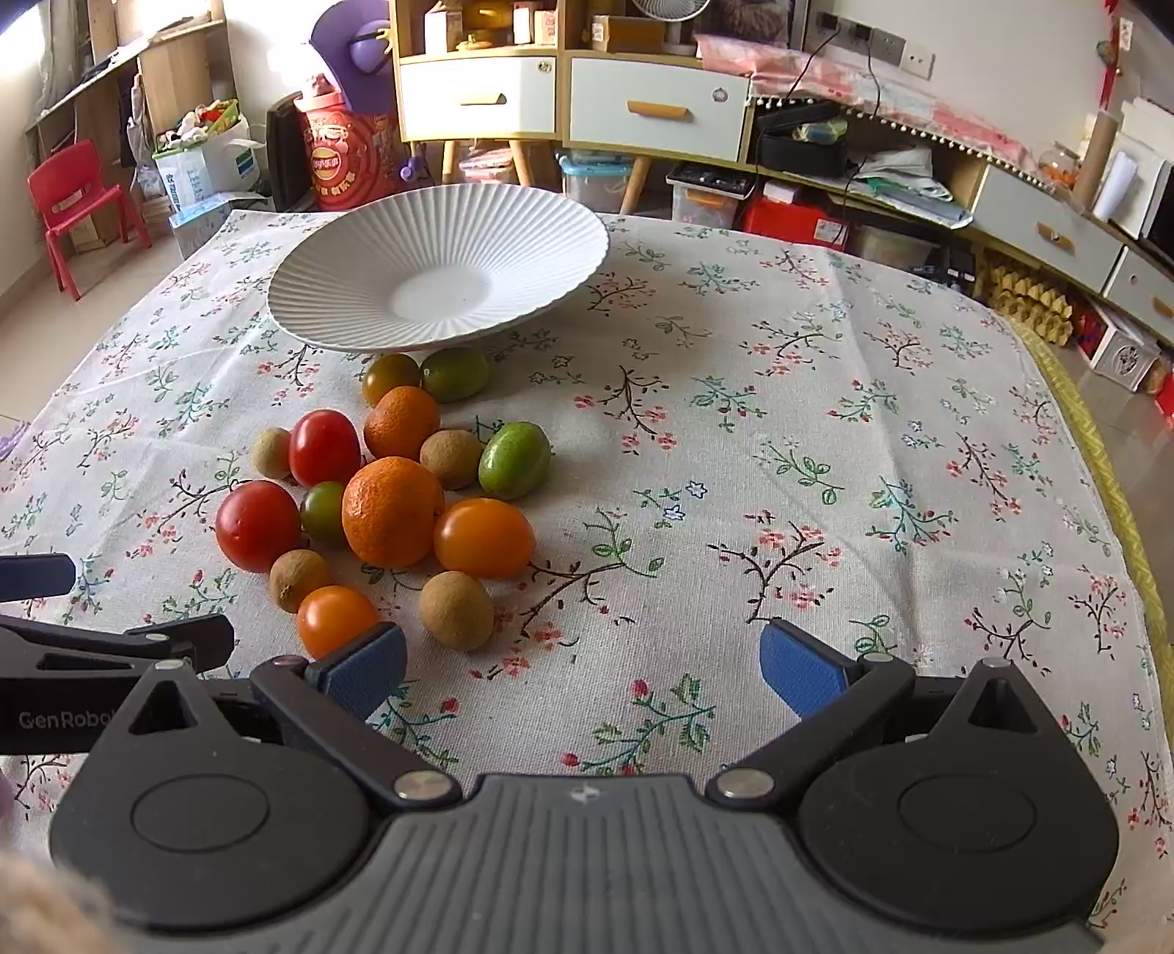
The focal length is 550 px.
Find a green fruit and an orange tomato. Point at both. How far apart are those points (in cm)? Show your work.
Green fruit: pixel (515, 461), depth: about 22.0 cm
Orange tomato: pixel (483, 538), depth: about 19.4 cm
Difference across the image: about 3.0 cm
Depth difference = 22.0 - 19.4 = 2.6 cm
Straight-line distance = sqrt(difference across the image^2 + depth difference^2) = sqrt(3.0^2 + 2.6^2) = 4.0 cm
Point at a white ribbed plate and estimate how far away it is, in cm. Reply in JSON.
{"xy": [446, 263], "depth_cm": 34.3}
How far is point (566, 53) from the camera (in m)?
0.82
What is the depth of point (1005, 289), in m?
0.96
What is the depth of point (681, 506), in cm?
22.9
